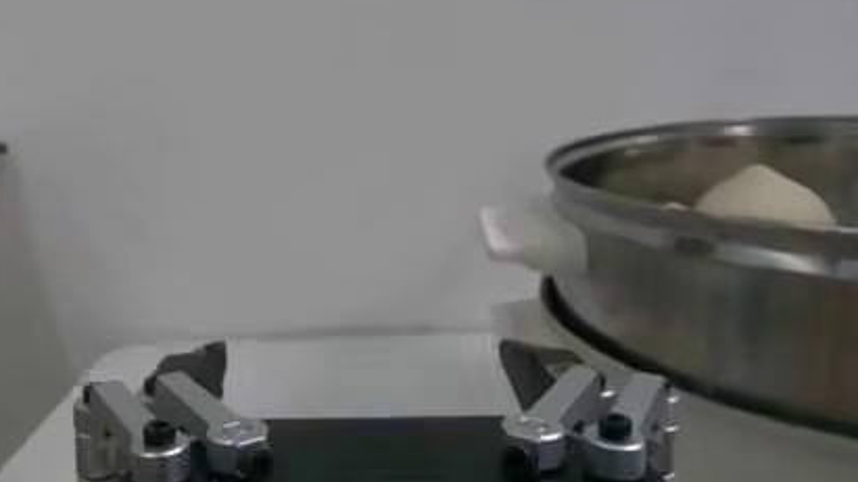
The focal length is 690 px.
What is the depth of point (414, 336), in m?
0.680
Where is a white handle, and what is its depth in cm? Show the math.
Location: (535, 241)
Endpoints: (483, 235), (581, 235)
Size in the image = 581 - 483 = 98 px
True size ≈ 4.5 cm
Distance from the camera = focal length × true size / size in the image = 690 × 4.5 / 98 = 31.7 cm
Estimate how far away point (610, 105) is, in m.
0.633
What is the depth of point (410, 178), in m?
0.663
